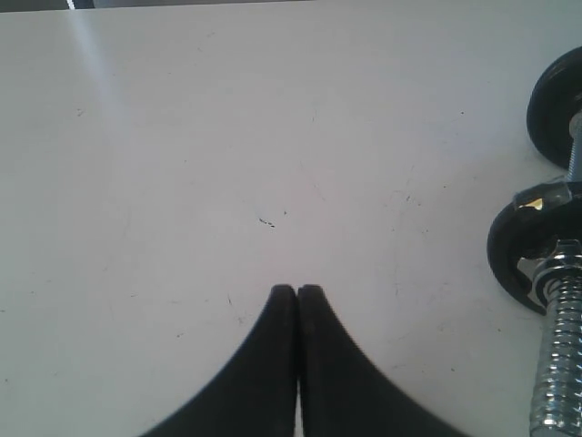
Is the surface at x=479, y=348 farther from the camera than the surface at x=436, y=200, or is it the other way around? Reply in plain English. Between the surface at x=479, y=348 and the surface at x=436, y=200, the object deeper in the scene is the surface at x=436, y=200.
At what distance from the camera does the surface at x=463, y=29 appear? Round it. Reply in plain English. From the lens, the surface at x=463, y=29 is about 55 centimetres away.
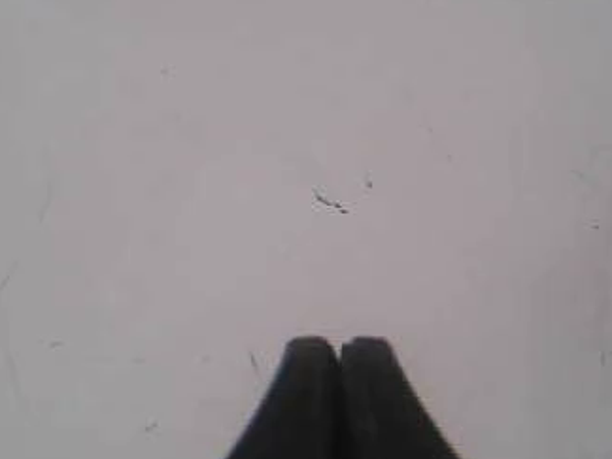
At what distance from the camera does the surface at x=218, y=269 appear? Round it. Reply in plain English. From the lens, the surface at x=218, y=269 is about 29 centimetres away.
